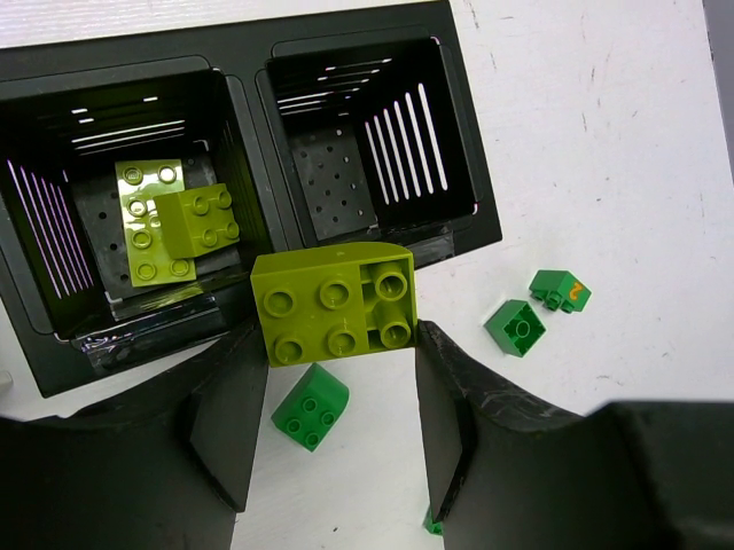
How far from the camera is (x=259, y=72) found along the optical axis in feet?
0.529

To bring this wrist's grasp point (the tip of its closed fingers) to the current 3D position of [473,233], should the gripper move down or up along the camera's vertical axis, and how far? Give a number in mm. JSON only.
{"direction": "up", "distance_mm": 37}

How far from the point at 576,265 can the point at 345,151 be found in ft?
0.777

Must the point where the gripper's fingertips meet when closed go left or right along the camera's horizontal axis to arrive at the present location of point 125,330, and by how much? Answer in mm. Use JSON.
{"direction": "left", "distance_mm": 73}

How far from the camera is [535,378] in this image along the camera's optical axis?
382mm

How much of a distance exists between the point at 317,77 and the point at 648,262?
0.382 m

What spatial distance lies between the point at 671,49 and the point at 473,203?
1.261 feet

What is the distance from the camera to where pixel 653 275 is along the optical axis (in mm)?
430

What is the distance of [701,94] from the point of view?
44.4 centimetres

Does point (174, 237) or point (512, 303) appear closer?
point (174, 237)

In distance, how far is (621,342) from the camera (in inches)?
16.46

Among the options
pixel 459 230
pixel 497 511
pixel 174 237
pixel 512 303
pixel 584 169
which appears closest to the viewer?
pixel 497 511

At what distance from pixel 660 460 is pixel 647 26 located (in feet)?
1.693

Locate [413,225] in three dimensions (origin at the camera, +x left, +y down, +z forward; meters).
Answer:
(-0.026, -0.026, 0.214)

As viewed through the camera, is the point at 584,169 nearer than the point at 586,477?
No

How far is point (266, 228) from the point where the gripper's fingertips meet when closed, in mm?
48

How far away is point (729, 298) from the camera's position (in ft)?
1.557

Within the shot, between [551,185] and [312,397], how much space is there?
264 mm

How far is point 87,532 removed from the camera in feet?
0.184

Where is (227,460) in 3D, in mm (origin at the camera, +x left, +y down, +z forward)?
(30, 41, 103)

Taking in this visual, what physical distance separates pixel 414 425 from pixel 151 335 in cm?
23.8

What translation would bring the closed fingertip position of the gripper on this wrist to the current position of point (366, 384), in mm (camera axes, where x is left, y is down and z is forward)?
(-11, 59, 176)

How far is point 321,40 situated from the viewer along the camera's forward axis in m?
0.169

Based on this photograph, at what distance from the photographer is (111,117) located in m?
0.173

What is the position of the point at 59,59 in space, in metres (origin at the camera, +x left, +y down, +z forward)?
(0.094, -0.069, 0.139)

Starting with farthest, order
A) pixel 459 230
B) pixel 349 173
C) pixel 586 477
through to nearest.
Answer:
1. pixel 349 173
2. pixel 459 230
3. pixel 586 477
